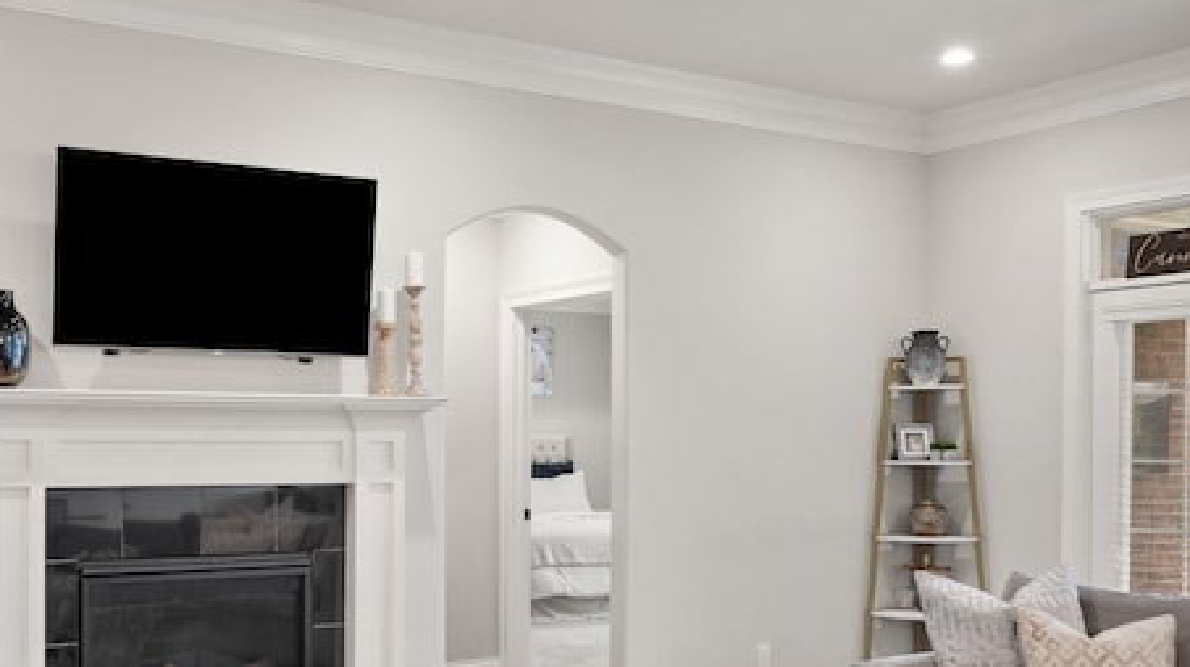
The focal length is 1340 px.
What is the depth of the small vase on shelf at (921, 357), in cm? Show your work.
Edges: (924, 328), (924, 387)
Physical span: about 30.0 cm
Apparent span = 387 - 328 = 59 px
Depth = focal length * physical span / apparent span = 1340 * 30.0 / 59 = 681.4 cm
